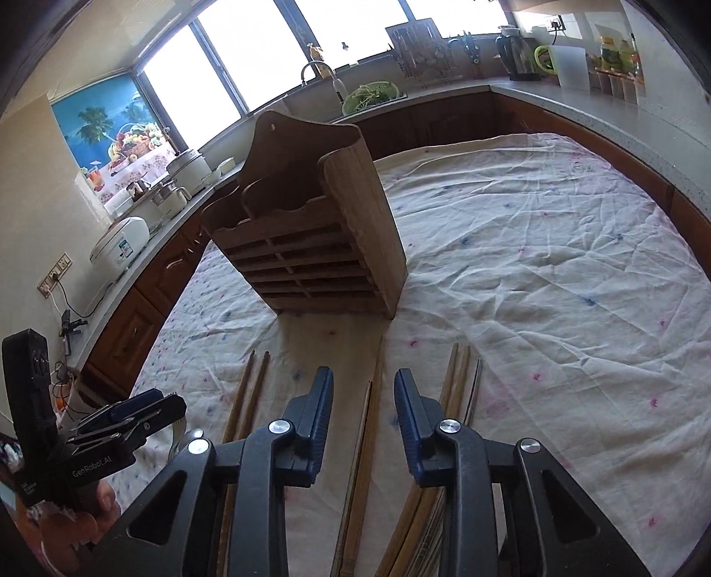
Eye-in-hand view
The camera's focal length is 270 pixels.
<question>What's the range from the camera to the point at [425, 495]?
a. 0.278 meters
b. 0.125 meters
c. 0.186 meters
d. 0.416 meters</question>
<answer>b.</answer>
<question>Tell me how far into the scene the point at [528, 126] sits, measured from the camera.
a. 0.581 meters
b. 1.016 meters</question>
<answer>a.</answer>
<question>hey which is further back, the point at [317, 444] or the point at [398, 453]
a. the point at [398, 453]
b. the point at [317, 444]</question>
<answer>a.</answer>
